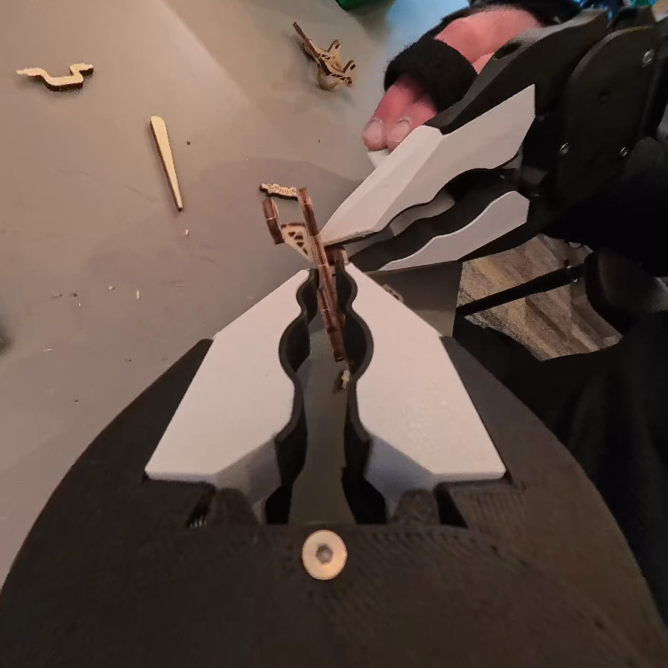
Input: Measure the straight-line distance from the spot at pixel (568, 598) to the spot at pixel (94, 286).
1: 36.4 cm
2: 17.2 cm
Output: 2
Input: Measure the straight-line distance from the spot at pixel (633, 166) to the spot at pixel (387, 295).
1: 8.2 cm
2: 15.8 cm
3: 30.3 cm
4: 57.9 cm
Output: 3
Input: Measure the straight-line distance from the spot at pixel (660, 102) to the spot at pixel (521, 274).
1: 680.5 cm
2: 371.7 cm
3: 203.1 cm
Output: 3
Input: Less than 5 cm from the camera: is that where the spot at pixel (387, 295) is?
1: Yes
2: No
Output: 2
